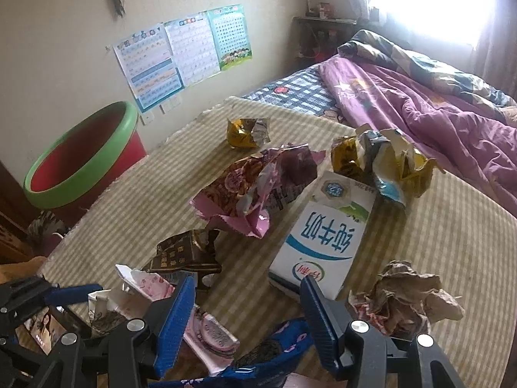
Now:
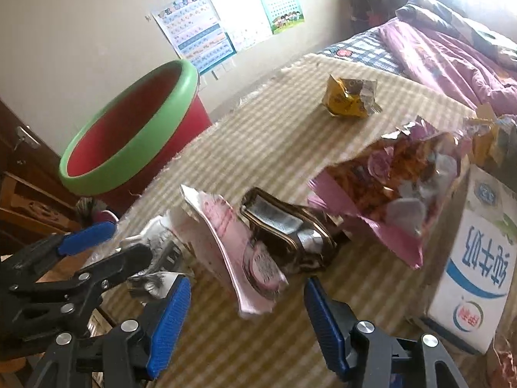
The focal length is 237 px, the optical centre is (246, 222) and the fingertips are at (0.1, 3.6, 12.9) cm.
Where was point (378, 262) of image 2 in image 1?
[249, 246]
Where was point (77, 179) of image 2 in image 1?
[39, 194]
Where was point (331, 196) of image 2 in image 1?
[206, 208]
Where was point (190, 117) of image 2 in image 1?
[129, 149]
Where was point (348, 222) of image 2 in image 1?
[215, 220]
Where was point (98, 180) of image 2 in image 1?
[57, 196]
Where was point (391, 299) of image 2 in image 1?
[260, 272]
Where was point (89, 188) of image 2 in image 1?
[49, 203]
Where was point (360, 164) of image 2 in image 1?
[219, 183]
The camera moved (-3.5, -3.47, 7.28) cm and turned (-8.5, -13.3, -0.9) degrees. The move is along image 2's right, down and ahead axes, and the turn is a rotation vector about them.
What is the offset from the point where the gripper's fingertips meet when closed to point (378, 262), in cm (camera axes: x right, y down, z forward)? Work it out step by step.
Same point in image 1: (249, 246)
Lens distortion: too large to triangulate
Estimated depth: about 13.7 cm
Right of the camera: about 8.7 cm
Down from the camera: about 2.6 cm
From the fingertips = (right, down, depth) - fingertips = (8.7, 2.6, 13.7) - (0.1, 3.6, 12.9) = (8.6, -1.0, 0.8) cm
Between the fingers? no
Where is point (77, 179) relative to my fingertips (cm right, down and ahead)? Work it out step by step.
Same point in image 1: (39, 194)
Lens distortion: too large to triangulate
Estimated depth: about 22.5 cm
Right of the camera: about -20.0 cm
Down from the camera: about -5.1 cm
From the fingertips = (right, down, depth) - fingertips = (-20.0, -5.1, 22.5) - (0.1, 3.6, 12.9) = (-20.1, -8.7, 9.6) cm
Between the fingers? no
